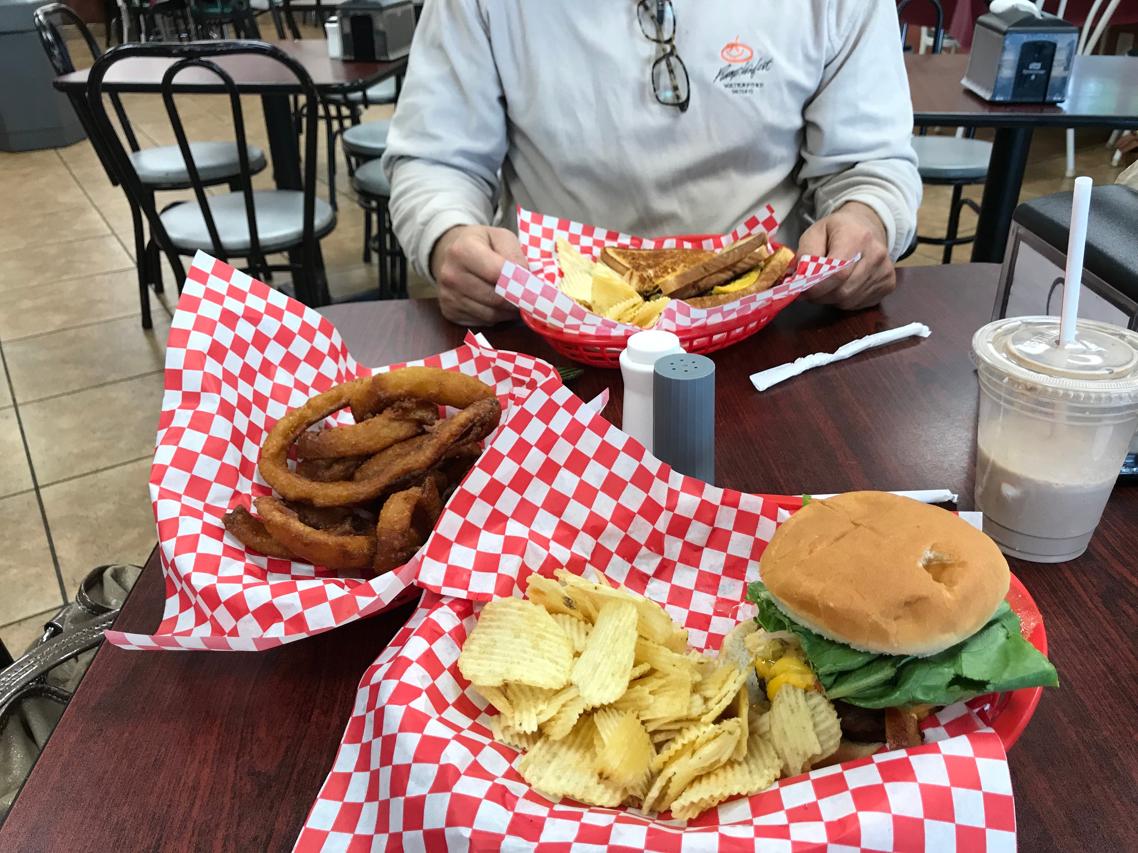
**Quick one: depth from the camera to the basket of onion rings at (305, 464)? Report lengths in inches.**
around 28.4 inches

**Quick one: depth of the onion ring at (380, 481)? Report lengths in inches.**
around 26.7 inches

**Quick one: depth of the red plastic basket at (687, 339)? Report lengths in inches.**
around 32.8 inches

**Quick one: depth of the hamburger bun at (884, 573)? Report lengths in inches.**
around 21.1 inches

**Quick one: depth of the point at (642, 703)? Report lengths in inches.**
around 21.4 inches

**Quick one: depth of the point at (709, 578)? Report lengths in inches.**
around 25.1 inches

